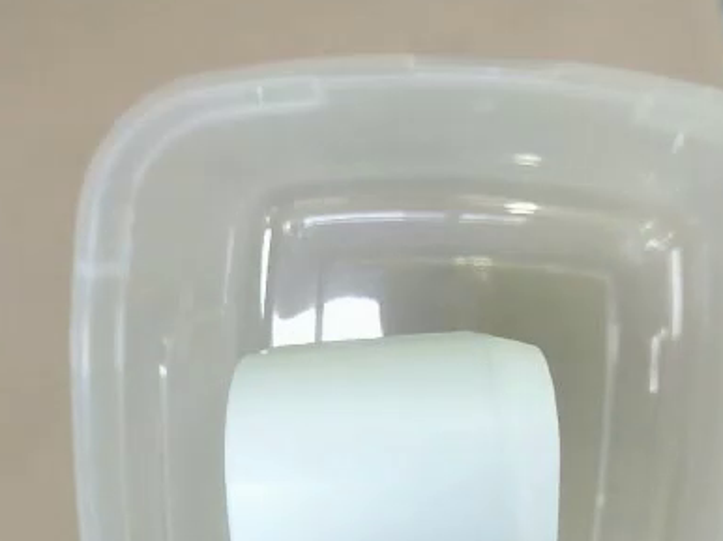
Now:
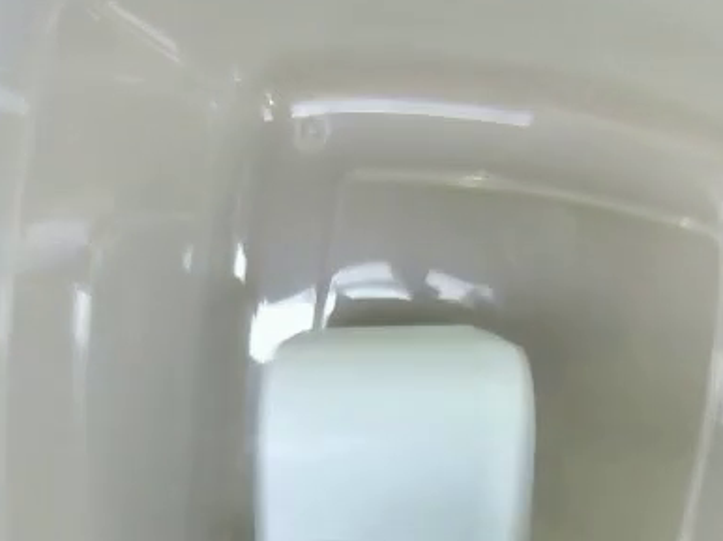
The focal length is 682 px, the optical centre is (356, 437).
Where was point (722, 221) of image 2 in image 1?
[609, 267]
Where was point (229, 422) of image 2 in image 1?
hidden
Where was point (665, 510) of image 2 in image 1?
[586, 484]
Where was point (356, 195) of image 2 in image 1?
[338, 279]
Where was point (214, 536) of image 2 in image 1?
hidden
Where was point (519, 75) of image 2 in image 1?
[445, 181]
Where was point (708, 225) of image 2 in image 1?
[598, 272]
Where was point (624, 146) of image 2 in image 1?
[528, 222]
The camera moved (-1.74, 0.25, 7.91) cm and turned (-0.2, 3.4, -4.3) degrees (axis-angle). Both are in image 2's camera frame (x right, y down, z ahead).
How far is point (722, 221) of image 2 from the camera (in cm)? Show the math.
Same point in image 1: (609, 267)
Lens distortion: too large to triangulate
Estimated depth ≈ 16.6 cm
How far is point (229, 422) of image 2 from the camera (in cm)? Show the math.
Same point in image 1: hidden, so can't triangulate
Estimated depth ≈ 19.3 cm
